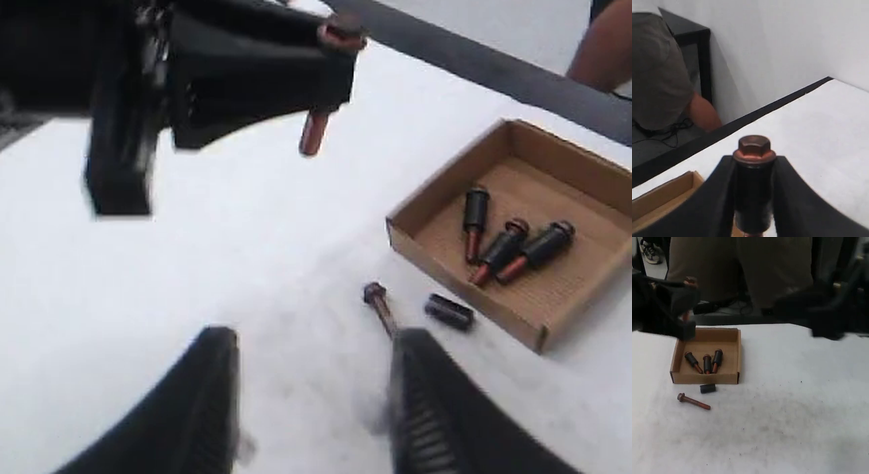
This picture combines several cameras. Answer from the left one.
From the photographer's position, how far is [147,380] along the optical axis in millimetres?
521

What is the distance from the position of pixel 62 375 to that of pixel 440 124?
40.2 cm

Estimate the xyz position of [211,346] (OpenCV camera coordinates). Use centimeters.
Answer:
(-1.7, 1.7, 10.7)

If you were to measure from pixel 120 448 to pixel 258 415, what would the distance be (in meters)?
0.42

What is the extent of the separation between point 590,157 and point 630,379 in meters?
0.17

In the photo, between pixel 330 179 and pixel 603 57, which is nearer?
pixel 330 179

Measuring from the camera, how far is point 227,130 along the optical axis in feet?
0.83

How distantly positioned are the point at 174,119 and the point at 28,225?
0.47 metres

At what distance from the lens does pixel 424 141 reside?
0.63m

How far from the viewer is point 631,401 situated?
44.6 cm

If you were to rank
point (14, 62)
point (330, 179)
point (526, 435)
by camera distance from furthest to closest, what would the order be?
point (330, 179), point (14, 62), point (526, 435)

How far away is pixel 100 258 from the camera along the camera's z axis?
2.005 ft

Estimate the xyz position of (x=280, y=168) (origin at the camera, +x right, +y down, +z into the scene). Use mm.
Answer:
(-35, -66, 638)

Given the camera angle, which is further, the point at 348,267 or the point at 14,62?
the point at 348,267

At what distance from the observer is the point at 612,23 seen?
44.59 inches

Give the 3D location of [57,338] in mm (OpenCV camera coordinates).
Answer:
(-217, 85, 565)

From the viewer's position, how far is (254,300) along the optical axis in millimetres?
547

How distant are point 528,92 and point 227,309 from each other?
35.8 centimetres

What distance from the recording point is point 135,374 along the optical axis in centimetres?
52.6

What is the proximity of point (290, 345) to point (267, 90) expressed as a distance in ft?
0.99

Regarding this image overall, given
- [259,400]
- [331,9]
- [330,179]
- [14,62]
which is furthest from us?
[331,9]

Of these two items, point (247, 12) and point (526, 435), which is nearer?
point (526, 435)

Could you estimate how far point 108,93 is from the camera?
0.703 feet
